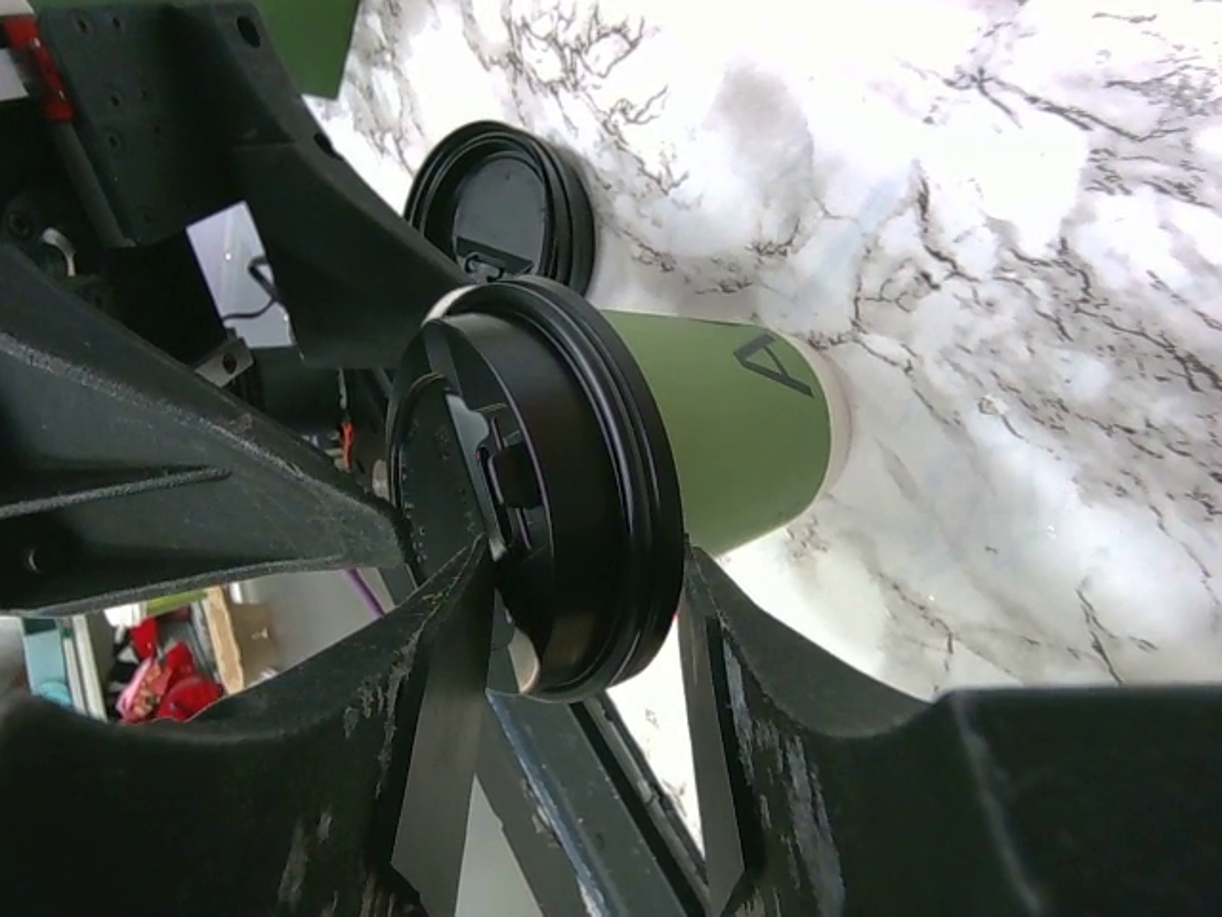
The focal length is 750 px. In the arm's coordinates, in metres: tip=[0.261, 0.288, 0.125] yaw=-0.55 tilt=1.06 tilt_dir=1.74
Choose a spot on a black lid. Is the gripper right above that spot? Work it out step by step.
Black lid: at (499, 199)
Going straight down, the gripper lands at: (748, 521)
Offset right in the image ≈ -0.166 m
Offset up in the image ≈ 0.103 m
Image right, in the arm's axes = (cos(yaw), sin(yaw)) = (cos(-0.55), sin(-0.55)) = (0.853, -0.523)
Image up, in the arm's axes = (-sin(yaw), cos(yaw)) = (0.523, 0.853)
Move = offset right × image right + offset up × image up = -0.166 × (0.853, -0.523) + 0.103 × (0.523, 0.853) = (-0.088, 0.175) m
Target = tip + move = (0.261, 0.288) + (-0.088, 0.175) = (0.173, 0.463) m
Length of the move = √((-0.088)² + 0.175²) = 0.196 m
Lined up (within 0.02 m)? 0.196 ≥ 0.02, so no
